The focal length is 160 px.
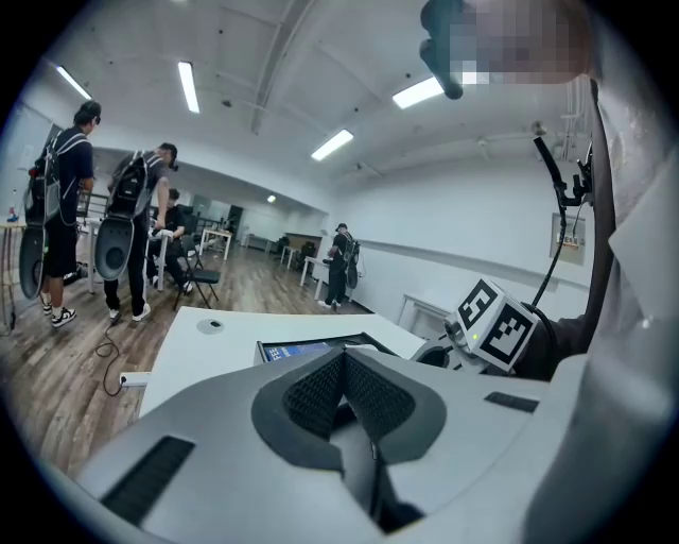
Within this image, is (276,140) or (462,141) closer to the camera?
(462,141)

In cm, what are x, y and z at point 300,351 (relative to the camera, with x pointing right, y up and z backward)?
(-6.5, -13.0, -23.6)

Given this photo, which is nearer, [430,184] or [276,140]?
[430,184]

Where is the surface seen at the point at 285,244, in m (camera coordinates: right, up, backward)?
(-2.007, 0.883, -5.567)

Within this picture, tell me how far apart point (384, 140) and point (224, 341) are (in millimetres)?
3471

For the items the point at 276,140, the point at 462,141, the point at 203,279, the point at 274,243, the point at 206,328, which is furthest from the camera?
the point at 274,243

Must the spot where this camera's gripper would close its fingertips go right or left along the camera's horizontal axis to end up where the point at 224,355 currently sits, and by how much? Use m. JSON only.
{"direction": "left", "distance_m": 0.235}

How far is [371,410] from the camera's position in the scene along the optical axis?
0.075 m

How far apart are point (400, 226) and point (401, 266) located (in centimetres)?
72.0

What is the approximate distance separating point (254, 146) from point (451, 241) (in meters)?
4.578

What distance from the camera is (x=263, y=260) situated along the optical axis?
5.202 meters

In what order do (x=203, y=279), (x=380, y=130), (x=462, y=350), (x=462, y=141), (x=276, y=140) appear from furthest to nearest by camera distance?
(x=276, y=140), (x=380, y=130), (x=462, y=141), (x=203, y=279), (x=462, y=350)

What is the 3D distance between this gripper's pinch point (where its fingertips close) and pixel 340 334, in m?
0.417

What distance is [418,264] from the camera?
2.498 metres

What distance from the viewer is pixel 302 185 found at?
3964 millimetres

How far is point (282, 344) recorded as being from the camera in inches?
9.49

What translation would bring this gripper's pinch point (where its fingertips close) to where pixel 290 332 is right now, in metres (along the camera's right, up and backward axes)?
(-0.152, -0.122, -0.312)

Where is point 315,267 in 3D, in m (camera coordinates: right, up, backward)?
(-0.797, 0.068, -4.843)

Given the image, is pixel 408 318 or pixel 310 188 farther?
pixel 310 188

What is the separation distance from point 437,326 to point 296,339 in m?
2.386

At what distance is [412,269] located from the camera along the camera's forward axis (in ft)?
8.467

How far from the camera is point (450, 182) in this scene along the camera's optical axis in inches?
82.15

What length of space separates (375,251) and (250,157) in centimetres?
364.3

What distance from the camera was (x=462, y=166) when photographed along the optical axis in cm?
191.8

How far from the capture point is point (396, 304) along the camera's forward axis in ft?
8.946

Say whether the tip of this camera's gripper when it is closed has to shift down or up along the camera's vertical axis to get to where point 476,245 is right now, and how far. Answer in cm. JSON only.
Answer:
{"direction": "up", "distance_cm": 36.4}

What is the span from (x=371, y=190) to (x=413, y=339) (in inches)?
142.48
